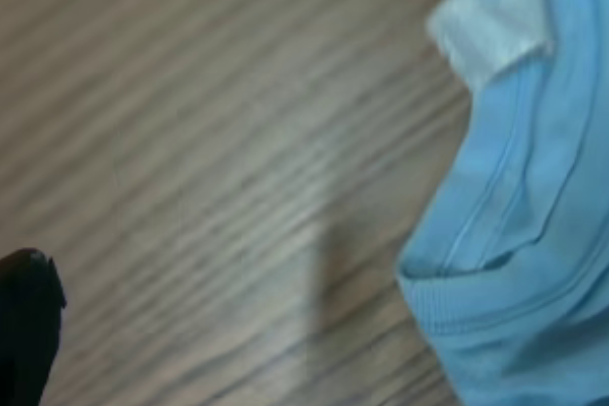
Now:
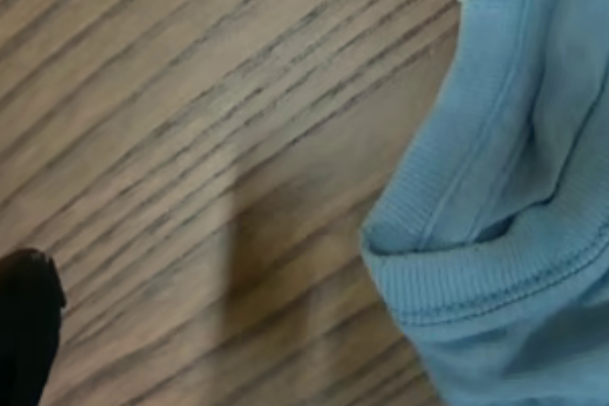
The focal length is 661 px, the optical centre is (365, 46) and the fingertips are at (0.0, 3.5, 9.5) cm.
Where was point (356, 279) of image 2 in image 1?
[392, 299]
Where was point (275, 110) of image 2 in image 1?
[331, 169]
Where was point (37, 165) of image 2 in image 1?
[148, 208]
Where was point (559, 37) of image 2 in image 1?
[545, 118]
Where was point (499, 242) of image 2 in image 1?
[501, 271]
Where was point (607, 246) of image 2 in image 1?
[584, 276]
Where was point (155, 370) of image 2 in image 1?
[233, 371]
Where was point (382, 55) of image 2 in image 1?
[413, 130]
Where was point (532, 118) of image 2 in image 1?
[526, 178]
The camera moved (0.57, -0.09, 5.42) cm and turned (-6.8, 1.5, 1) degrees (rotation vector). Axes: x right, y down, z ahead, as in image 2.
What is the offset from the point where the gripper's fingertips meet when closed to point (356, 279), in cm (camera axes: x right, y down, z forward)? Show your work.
Match in image 1: (392, 299)
Lens distortion: small
Corrected for the turn = (392, 299) rotated by (6.8, -1.5, -1) degrees = (378, 212)
Shift in y = 212 - 279 = -67 px
Pixels from centre = 212 - 46 = 166 px
Depth = (focal length * move down - pixels from centre * move ahead) / shift = (661 * (-0.09) - 166 * 5.42) / (-67) = (-59.49 - 899.72) / (-67) = -959.21 / (-67) = 14.3 cm
Right of the camera = (x - centre x) * depth / focal length = (356 - 365) * 14.3 / 661 = -0.2 cm
Down from the camera = (y - centre y) * depth / focal length = (279 - 46) * 14.3 / 661 = 5.0 cm
Offset = (right, down, depth) - fingertips = (-0.2, 5.0, 14.3) - (0.0, 3.5, 9.5) = (-0.2, 1.5, 4.8) cm
Would closing now pinch that exact spot? no
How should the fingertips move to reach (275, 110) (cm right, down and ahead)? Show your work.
Match in image 1: (331, 169)
Lens distortion: small
Corrected for the turn = (331, 169) rotated by (6.8, -1.5, -1) degrees = (316, 90)
Shift in x = 316 - 275 = 41 px
Pixels from centre = 316 - 365 = -49 px
Depth = (focal length * move right - pixels from centre * move ahead) / shift = (661 * 0.57 - (-49) * 5.42) / 41 = (376.77 - (-265.58)) / 41 = 642.35 / 41 = 15.7 cm
Right of the camera = (x - centre x) * depth / focal length = (275 - 365) * 15.7 / 661 = -2.1 cm
Down from the camera = (y - centre y) * depth / focal length = (110 - 46) * 15.7 / 661 = 1.5 cm
Offset = (right, down, depth) - fingertips = (-2.1, 1.5, 15.7) - (0.0, 3.5, 9.5) = (-2.1, -2.0, 6.2) cm
Would closing now pinch that exact spot? no
